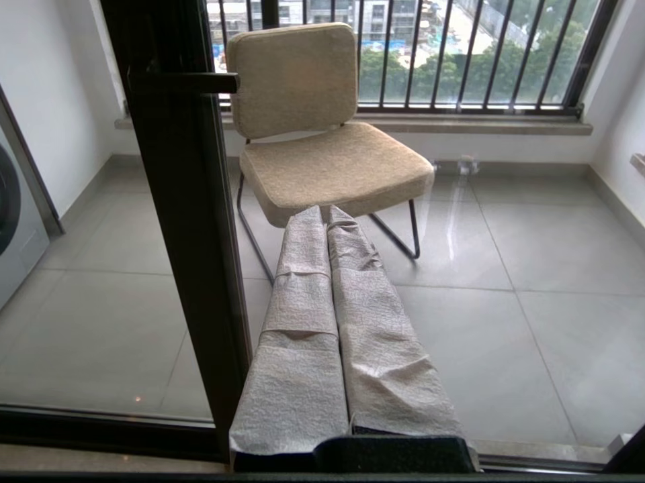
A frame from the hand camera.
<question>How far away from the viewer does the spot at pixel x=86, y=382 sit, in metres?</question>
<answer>1.314 metres</answer>
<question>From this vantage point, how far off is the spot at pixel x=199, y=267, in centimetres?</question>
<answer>65.9 centimetres</answer>
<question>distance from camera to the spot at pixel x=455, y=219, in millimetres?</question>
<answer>1920 millimetres</answer>
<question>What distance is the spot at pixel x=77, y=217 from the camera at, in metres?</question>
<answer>1.909 metres</answer>
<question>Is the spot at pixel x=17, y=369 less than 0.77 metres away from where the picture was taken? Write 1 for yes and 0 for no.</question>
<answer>0</answer>
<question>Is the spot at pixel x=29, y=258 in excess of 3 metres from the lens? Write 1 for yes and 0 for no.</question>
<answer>0</answer>
